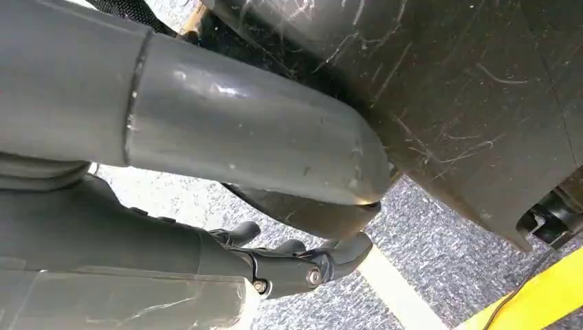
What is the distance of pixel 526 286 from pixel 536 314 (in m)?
0.047

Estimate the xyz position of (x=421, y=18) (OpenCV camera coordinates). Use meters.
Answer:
(0.031, -0.035, 0.070)

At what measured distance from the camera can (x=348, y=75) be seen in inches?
2.90

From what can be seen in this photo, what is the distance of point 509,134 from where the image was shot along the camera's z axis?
0.331 ft

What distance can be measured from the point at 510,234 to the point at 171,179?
941 mm

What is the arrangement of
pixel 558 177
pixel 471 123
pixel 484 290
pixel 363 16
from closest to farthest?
1. pixel 363 16
2. pixel 471 123
3. pixel 558 177
4. pixel 484 290

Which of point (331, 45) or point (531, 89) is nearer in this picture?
point (331, 45)

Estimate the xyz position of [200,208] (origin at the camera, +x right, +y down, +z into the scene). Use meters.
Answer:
(-0.272, 0.124, 0.884)

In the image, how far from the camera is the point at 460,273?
54.6 cm

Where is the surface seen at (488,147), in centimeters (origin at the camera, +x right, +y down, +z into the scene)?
(6.7, -0.7, 10.1)

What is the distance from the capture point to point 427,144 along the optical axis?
9.1 cm

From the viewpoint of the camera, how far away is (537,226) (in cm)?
19.2

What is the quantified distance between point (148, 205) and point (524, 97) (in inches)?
41.87

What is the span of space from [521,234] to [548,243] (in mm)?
42

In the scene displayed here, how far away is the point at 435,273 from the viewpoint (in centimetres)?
56.6

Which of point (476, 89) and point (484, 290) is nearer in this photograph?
point (476, 89)

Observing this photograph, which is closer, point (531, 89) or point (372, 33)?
point (372, 33)

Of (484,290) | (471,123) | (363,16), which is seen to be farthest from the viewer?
(484,290)

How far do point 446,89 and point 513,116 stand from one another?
0.034 m

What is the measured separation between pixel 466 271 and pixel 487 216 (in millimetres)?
504

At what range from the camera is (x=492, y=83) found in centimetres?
8.6

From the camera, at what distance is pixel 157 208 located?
0.967m

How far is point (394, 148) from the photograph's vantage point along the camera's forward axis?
0.089 m
